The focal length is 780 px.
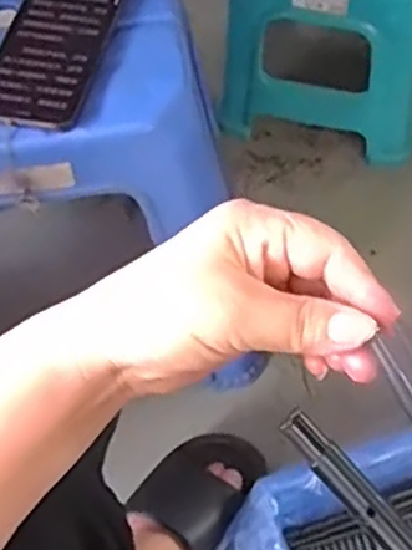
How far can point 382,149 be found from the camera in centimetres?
101.4

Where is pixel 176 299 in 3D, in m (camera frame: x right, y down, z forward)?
(-0.012, 0.009, 0.316)

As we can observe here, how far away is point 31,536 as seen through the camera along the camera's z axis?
1.366 ft

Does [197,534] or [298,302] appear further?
[197,534]

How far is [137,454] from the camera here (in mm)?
925

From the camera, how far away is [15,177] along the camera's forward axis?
58.7 centimetres

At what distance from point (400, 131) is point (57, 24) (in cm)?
53.0

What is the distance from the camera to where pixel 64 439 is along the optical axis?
0.338m

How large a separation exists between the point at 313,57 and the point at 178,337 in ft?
2.987

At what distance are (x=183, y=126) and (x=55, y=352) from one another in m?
0.306

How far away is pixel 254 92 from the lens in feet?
3.304

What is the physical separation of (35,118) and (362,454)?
429mm

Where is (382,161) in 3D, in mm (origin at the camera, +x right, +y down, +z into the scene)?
(238, -153, 1027)

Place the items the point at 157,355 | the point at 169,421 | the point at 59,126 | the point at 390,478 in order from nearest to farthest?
the point at 157,355 → the point at 59,126 → the point at 390,478 → the point at 169,421

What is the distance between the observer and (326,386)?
2.920 feet

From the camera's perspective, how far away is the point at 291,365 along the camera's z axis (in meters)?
0.909

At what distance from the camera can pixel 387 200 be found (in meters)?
1.005

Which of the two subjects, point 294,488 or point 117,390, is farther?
point 294,488

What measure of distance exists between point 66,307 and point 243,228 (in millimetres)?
81

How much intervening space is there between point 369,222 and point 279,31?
0.330 meters

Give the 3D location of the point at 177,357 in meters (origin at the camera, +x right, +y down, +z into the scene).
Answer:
(-0.011, 0.033, 0.315)

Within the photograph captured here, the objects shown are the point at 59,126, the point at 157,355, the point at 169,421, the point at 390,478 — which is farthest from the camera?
the point at 169,421

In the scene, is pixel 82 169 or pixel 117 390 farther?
pixel 82 169
